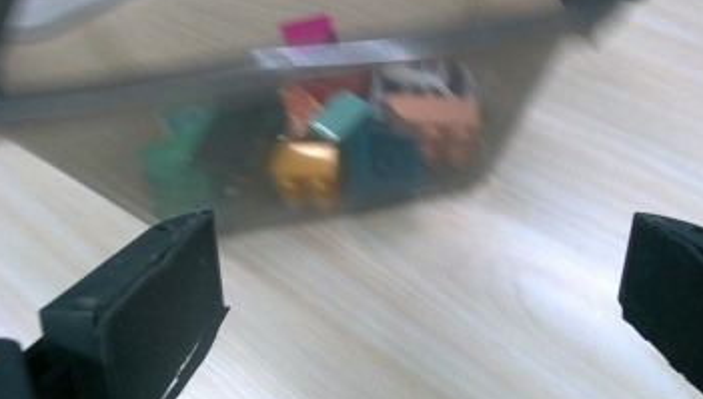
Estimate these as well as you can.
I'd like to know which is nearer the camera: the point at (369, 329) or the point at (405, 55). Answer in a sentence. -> Comparing the point at (369, 329) with the point at (405, 55), the nearer to the camera is the point at (405, 55).
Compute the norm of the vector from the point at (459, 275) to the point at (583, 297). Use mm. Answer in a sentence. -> In the real scene, the point at (459, 275) and the point at (583, 297) are separated by 62 mm, point to point.
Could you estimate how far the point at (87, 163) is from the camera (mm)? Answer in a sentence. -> The camera is separated from the point at (87, 163) by 166 mm.
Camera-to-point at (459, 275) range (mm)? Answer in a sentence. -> Measured from the camera, the point at (459, 275) is 222 mm away.
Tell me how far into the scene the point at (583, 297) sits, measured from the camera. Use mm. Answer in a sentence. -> The point at (583, 297) sits 210 mm from the camera.
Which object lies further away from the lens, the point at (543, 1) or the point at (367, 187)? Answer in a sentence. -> Of the point at (543, 1) and the point at (367, 187), the camera is farther from the point at (367, 187).
